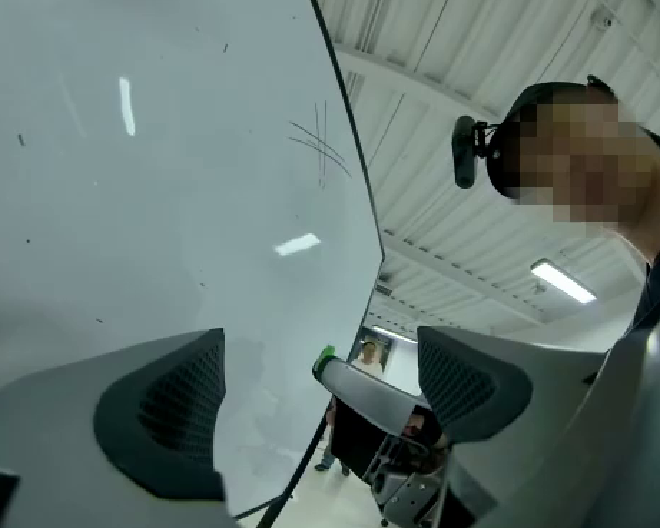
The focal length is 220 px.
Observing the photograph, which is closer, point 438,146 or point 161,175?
point 161,175

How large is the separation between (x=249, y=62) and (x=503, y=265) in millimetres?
3172

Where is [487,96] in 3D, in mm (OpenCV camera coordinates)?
(1093, -1087, 994)

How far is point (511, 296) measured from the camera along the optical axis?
2804 mm

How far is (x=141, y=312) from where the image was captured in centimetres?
15.8

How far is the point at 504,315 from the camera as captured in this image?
3.205 meters

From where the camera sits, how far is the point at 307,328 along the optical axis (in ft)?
1.409

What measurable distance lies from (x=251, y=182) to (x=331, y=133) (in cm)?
22.6

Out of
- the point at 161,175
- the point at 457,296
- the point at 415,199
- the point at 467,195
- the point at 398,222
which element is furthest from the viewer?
the point at 457,296

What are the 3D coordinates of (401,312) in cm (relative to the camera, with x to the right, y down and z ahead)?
(152.2, 106.9, 455.4)

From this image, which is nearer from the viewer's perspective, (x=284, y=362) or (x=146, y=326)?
(x=146, y=326)

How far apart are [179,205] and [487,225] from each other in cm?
254.8

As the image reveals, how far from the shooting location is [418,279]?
3.319m

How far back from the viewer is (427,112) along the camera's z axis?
4.156 feet

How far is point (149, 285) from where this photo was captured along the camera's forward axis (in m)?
0.162

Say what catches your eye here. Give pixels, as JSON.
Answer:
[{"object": "green magnet", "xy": [321, 358]}, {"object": "whiteboard", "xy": [86, 145]}]

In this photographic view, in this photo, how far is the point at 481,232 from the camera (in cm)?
206.8

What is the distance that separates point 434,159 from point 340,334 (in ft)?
5.596
